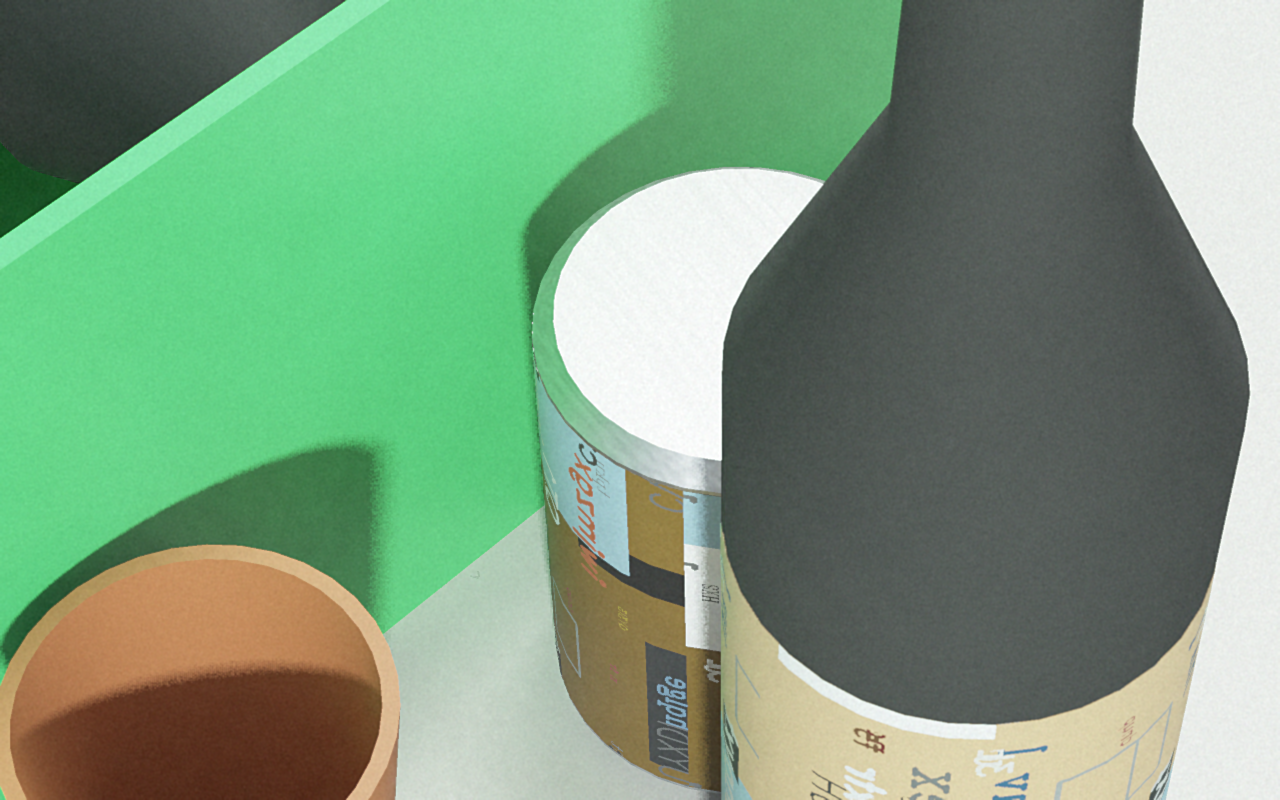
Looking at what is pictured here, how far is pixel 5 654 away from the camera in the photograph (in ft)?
1.846

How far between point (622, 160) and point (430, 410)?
0.199 ft

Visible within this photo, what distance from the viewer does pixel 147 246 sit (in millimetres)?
523

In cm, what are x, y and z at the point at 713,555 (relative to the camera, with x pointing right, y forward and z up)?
(1.3, 56.4, -2.7)

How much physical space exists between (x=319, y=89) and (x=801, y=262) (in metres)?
0.122

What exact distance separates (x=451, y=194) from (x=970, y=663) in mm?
166

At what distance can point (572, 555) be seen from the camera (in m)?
0.594

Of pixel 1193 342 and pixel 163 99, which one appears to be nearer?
pixel 1193 342

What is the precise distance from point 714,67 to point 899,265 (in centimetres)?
20.7

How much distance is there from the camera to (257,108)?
0.523 metres

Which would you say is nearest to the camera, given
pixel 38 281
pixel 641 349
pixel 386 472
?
pixel 38 281

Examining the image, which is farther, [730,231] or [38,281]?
[730,231]

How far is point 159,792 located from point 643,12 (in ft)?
0.557

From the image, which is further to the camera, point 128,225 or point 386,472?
point 386,472

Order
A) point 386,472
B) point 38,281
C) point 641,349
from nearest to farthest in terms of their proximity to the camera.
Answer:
1. point 38,281
2. point 641,349
3. point 386,472

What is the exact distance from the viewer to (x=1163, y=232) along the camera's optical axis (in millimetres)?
430

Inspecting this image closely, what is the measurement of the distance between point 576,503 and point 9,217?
0.678 ft

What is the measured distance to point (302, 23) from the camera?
651mm

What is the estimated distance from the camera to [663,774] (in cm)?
63.0

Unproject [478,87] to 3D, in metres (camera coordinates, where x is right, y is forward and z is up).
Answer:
(-0.028, 0.567, 0.055)

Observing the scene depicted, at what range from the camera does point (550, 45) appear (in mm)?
576

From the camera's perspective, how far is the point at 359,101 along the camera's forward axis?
0.543 meters

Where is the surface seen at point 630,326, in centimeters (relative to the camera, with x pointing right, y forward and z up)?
(-0.2, 56.6, 1.3)
